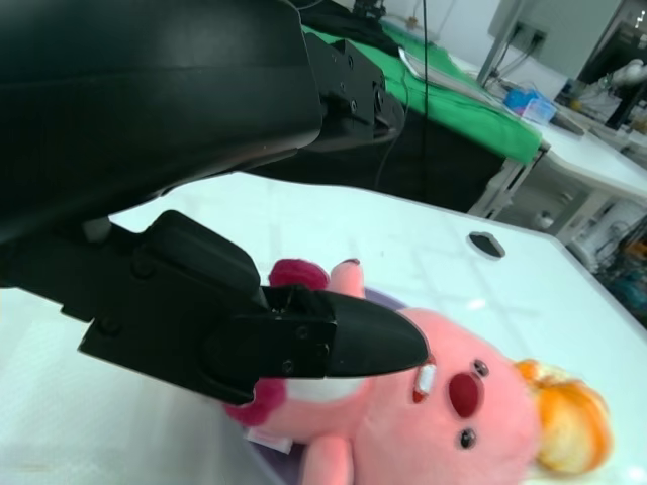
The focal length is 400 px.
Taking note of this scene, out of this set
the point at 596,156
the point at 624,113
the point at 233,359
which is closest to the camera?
the point at 233,359

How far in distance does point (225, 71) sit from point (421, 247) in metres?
0.483

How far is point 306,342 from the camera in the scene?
0.098 m

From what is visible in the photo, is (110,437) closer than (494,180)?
Yes

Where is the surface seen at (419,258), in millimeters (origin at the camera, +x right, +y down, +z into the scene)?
(113, 20, 502)

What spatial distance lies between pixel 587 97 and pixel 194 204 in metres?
2.690

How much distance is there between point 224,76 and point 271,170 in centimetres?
75.8

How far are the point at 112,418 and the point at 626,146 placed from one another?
297.1cm

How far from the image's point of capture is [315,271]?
8.93 inches

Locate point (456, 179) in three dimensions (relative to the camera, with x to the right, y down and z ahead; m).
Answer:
(0.297, -0.148, 0.935)

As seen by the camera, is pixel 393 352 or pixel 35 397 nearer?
pixel 393 352

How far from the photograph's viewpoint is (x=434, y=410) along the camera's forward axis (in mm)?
203

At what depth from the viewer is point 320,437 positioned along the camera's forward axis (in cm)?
20.4

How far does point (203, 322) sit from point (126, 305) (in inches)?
0.66

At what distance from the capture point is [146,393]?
0.832ft

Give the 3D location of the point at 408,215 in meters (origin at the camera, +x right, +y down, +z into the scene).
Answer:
(0.116, -0.039, 0.585)

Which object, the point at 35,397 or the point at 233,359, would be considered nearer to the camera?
the point at 233,359

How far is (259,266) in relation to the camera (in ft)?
1.264

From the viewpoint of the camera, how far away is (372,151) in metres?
0.846

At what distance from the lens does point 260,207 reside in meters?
0.464

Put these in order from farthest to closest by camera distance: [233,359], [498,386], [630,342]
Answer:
[630,342]
[498,386]
[233,359]

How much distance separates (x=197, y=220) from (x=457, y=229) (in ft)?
1.260

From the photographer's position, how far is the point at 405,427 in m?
0.199
